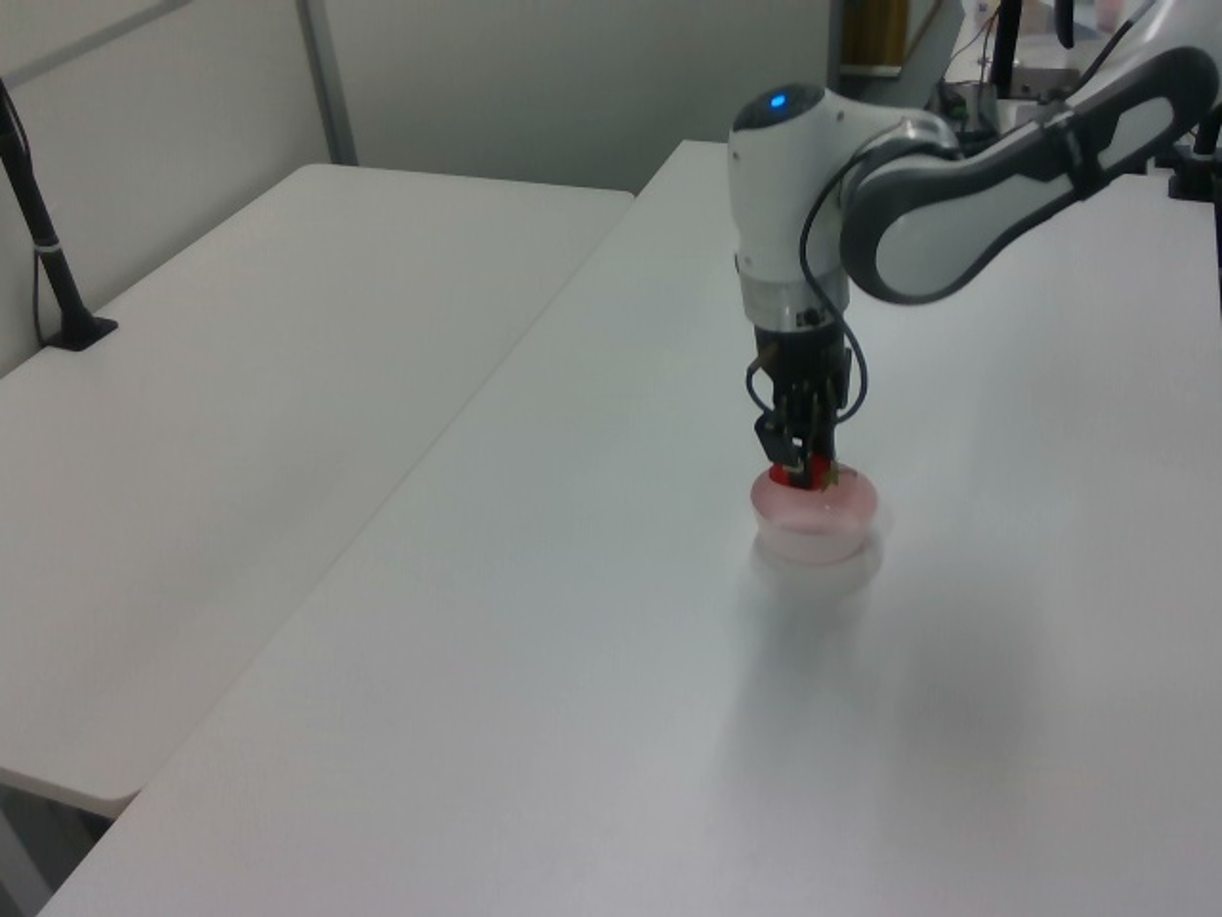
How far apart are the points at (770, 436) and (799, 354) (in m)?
0.08
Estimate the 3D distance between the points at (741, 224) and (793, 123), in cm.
9.2
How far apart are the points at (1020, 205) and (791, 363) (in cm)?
23.9
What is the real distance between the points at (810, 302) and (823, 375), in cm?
7.7
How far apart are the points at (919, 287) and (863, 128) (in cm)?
13.6
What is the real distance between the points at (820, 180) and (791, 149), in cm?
3.5
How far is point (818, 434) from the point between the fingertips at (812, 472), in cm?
3.6
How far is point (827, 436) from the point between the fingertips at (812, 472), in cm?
3.7
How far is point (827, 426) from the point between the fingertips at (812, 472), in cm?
4.6
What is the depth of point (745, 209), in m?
0.88
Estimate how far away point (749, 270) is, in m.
0.92
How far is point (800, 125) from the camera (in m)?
0.83
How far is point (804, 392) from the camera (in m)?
0.99
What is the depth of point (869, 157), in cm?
83.7
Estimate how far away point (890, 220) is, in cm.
78.2
